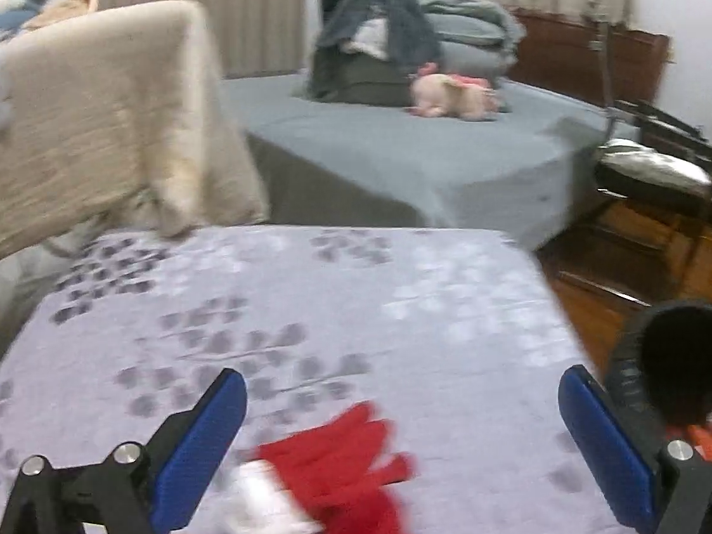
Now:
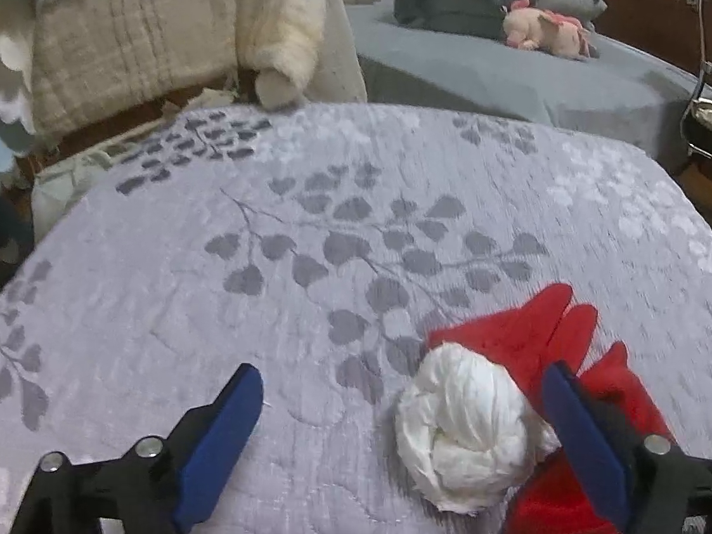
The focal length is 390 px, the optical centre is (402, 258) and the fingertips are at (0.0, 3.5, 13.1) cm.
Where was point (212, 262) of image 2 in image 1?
[121, 391]
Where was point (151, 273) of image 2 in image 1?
[82, 398]
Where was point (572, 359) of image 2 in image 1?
[354, 471]
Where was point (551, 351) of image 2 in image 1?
[337, 465]
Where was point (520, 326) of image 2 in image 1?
[316, 444]
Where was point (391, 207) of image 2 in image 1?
[249, 337]
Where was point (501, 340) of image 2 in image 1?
[295, 458]
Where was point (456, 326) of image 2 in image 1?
[274, 443]
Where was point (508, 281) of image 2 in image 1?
[327, 400]
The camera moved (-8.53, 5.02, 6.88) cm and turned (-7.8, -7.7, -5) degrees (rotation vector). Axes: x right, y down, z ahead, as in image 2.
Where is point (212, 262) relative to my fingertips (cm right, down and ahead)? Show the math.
Match in image 1: (121, 391)
Lens distortion: too large to triangulate
Estimated depth ≈ 20.9 cm
Right of the camera ≈ -11.1 cm
Down from the camera ≈ 0.2 cm
From the fingertips = (right, down, depth) - fingertips = (-11.1, 0.2, 20.9) - (0.0, 3.5, 13.1) = (-11.1, -3.3, 7.8) cm
Between the fingers? no
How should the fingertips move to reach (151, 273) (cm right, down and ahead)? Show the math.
Match in image 1: (82, 398)
Lens distortion: too large to triangulate
Estimated depth ≈ 19.7 cm
Right of the camera ≈ -14.9 cm
Down from the camera ≈ 0.9 cm
From the fingertips = (right, down, depth) - fingertips = (-14.9, 0.9, 19.7) - (0.0, 3.5, 13.1) = (-14.9, -2.6, 6.6) cm
Between the fingers? no
